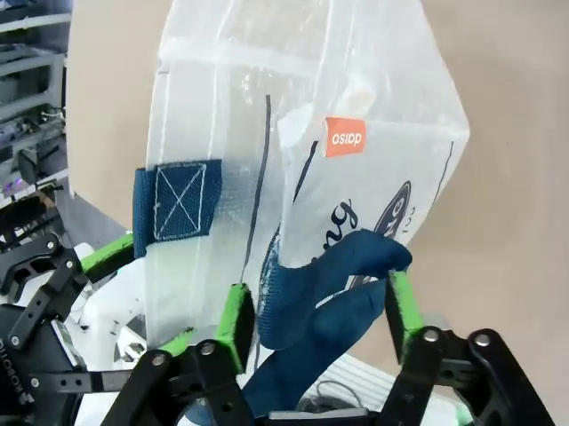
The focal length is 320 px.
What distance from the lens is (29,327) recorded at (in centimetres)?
14.9

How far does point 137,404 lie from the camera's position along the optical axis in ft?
0.263

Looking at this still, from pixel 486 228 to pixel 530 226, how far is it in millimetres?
57

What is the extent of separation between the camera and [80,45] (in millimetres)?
451

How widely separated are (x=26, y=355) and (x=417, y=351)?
0.714ft

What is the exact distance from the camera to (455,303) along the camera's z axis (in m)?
0.381

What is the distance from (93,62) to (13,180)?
233.5 centimetres

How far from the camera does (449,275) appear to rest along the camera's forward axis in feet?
1.212

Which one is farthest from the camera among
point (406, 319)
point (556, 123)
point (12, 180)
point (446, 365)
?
point (12, 180)

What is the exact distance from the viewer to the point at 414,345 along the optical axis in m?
0.098

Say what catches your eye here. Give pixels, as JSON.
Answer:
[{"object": "orange tag", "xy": [347, 137]}, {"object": "bunched navy strap", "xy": [333, 279]}]

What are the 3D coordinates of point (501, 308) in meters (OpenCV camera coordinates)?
(0.291, 0.121, 0.355)

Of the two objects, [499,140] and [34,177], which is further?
[34,177]

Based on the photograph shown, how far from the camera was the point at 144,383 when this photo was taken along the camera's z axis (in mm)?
89

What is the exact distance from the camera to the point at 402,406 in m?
0.074

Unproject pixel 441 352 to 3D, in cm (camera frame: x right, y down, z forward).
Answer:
(5.2, 4.5, 9.3)

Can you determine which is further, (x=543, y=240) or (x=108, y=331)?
(x=108, y=331)

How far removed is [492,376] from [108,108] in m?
0.604
